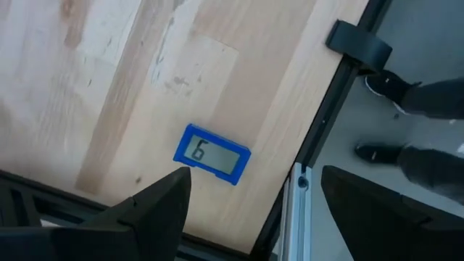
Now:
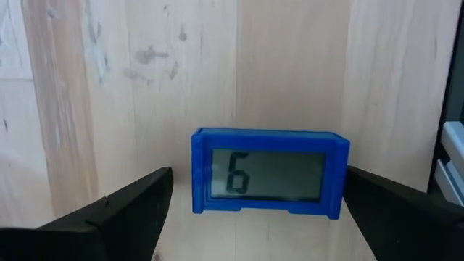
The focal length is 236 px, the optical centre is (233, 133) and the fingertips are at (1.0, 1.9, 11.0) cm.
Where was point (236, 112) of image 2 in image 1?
[210, 121]
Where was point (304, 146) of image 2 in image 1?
[233, 148]
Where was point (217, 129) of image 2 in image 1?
[198, 126]
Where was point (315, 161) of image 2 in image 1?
[235, 157]
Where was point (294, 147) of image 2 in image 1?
[228, 147]
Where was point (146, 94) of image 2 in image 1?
[171, 97]
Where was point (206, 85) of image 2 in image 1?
[201, 104]
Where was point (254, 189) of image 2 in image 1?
[204, 160]
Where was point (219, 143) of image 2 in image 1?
[197, 133]
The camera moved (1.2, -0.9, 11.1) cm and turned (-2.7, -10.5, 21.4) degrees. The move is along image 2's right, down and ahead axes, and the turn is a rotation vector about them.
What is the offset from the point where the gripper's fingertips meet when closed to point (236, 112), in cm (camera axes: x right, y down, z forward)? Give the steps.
Same point in image 1: (210, 121)
Lens distortion: small, but the parallax is too slight for a reliable depth
Depth ≈ 10.4 cm
Right of the camera = (x - centre x) * depth / focal length = (236 - 233) * 10.4 / 236 = 0.1 cm
Down from the camera = (y - centre y) * depth / focal length = (112 - 133) * 10.4 / 236 = -0.9 cm
From the fingertips = (right, down, depth) - fingertips = (0.1, -0.9, 10.4) - (1.0, 1.9, 11.0) = (-0.9, -2.8, -0.6) cm
Between the fingers? no
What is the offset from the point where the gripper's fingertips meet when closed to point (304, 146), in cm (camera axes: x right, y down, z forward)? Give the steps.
Same point in image 1: (233, 148)
Lens distortion: small
Without the rotation = (233, 148) rotated by (2.7, 10.5, -21.4) degrees = (279, 128)
Disparity in x = 279 - 304 = -25 px
Pixels from centre = 279 - 233 = 46 px
Depth = (focal length * move right - pixels from centre * move ahead) / disparity = (236 * 1.2 - 46 * 11.1) / (-25) = (283.2 - 510.6) / (-25) = -227.4 / (-25) = 9.1 cm
Right of the camera = (x - centre x) * depth / focal length = (304 - 233) * 9.1 / 236 = 2.7 cm
Down from the camera = (y - centre y) * depth / focal length = (146 - 133) * 9.1 / 236 = 0.5 cm
From the fingertips = (right, down, depth) - fingertips = (2.7, 0.5, 9.1) - (1.0, 1.9, 11.0) = (1.7, -1.4, -1.9) cm
Between the fingers? no
